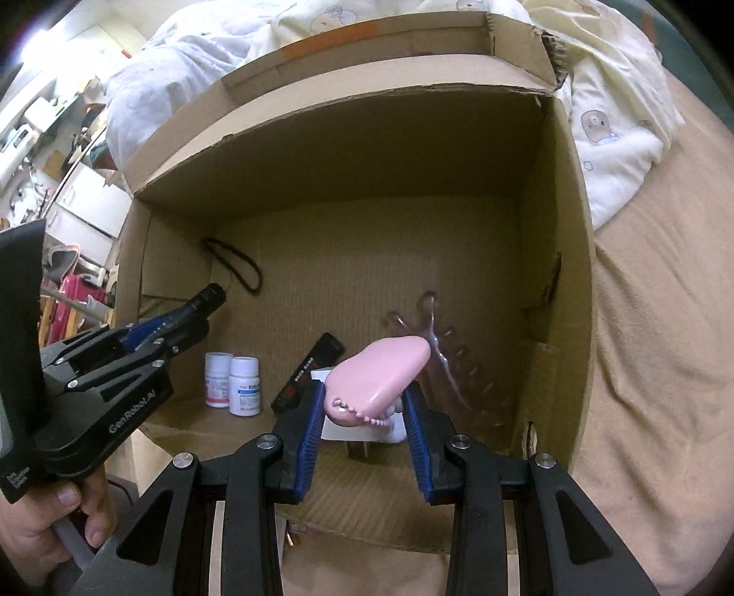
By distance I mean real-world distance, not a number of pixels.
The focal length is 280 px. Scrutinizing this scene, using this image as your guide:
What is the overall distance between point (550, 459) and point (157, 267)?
279mm

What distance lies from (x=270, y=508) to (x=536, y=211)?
0.166m

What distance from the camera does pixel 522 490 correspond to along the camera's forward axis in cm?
6.2

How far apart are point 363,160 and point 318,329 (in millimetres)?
122

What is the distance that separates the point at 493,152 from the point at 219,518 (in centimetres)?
35.7

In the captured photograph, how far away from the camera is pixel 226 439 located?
16.5cm

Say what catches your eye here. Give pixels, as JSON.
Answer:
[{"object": "clear pink comb", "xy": [436, 349]}]

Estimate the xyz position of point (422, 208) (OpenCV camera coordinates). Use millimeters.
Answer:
(40, -76, 183)

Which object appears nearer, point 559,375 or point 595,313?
point 595,313

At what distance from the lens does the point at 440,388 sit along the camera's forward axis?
0.174 m

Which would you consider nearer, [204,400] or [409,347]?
[409,347]

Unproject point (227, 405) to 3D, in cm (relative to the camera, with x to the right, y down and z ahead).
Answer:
(-12.0, 7.7, 21.8)

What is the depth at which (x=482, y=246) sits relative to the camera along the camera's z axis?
169 mm

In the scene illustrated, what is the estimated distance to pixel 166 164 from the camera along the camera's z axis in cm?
15.1

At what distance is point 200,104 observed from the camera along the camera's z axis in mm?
195

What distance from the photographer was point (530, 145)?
0.100m

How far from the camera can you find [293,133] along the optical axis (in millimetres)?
114

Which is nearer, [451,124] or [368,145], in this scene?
[451,124]
